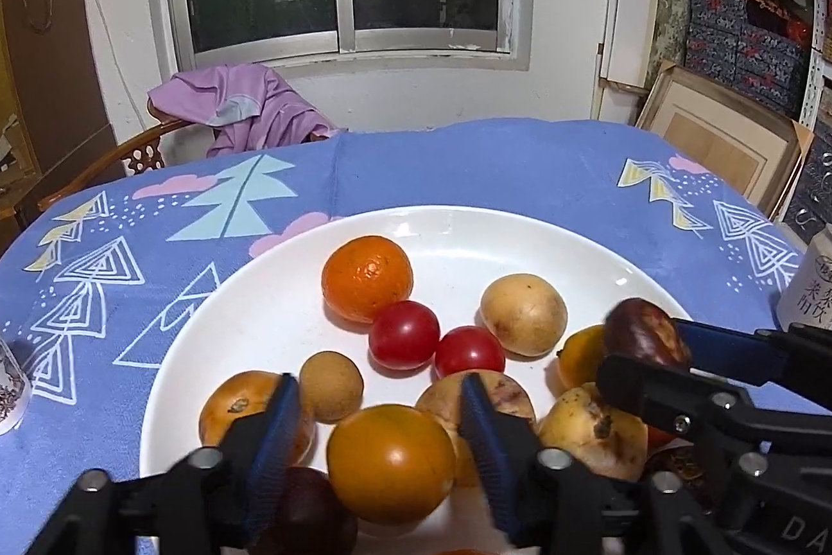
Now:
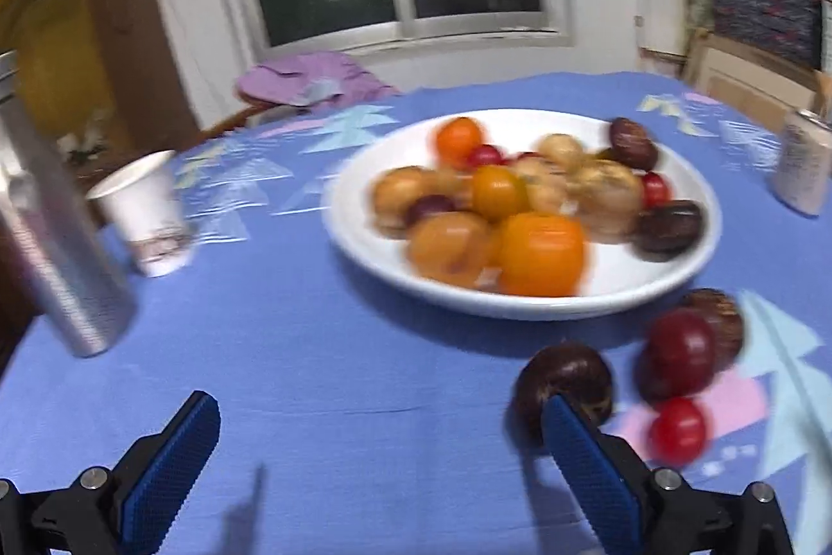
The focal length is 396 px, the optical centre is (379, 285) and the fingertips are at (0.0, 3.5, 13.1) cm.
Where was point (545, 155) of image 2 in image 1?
[499, 330]
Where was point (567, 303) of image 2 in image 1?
out of view
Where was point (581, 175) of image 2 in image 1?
[566, 425]
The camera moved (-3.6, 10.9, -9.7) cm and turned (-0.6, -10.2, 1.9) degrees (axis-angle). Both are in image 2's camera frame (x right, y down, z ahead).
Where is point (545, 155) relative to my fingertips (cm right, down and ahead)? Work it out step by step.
Same point in image 1: (499, 330)
Lens distortion: too large to triangulate
Estimated depth ≈ 26.2 cm
Right of the camera ≈ 12.2 cm
Down from the camera ≈ -9.6 cm
From the fingertips = (right, down, depth) − fingertips = (12.2, -9.6, 26.2) − (0.0, 3.5, 13.1) = (12.2, -13.1, 13.1) cm
Between the fingers? no
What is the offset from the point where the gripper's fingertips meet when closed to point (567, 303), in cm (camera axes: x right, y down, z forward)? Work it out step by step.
Same point in image 1: out of view, so can't triangulate
Estimated depth ≈ 14.1 cm
Right of the camera ≈ 7.3 cm
Down from the camera ≈ 0.7 cm
From the fingertips = (right, down, depth) − fingertips = (7.3, 0.7, 14.1) − (0.0, 3.5, 13.1) = (7.3, -2.8, 1.0) cm
Between the fingers? no
